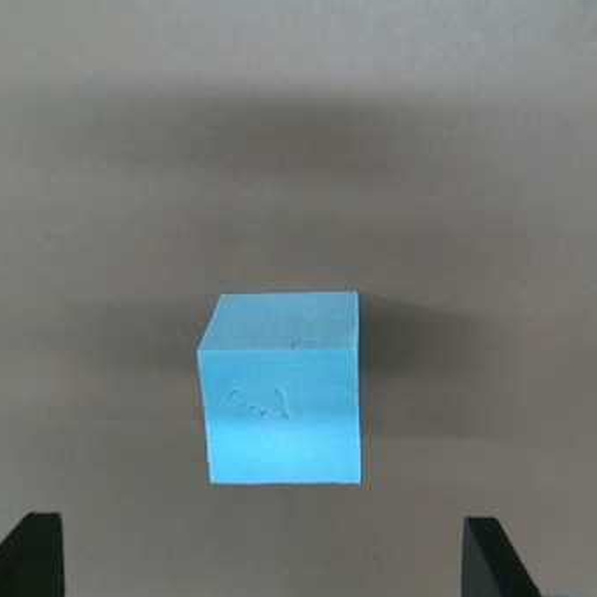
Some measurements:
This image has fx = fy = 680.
In the end effector's own frame, reaching the blue block at column 286, row 389 takes a move of 0.2 cm right, 1.4 cm up and 8.0 cm forward.
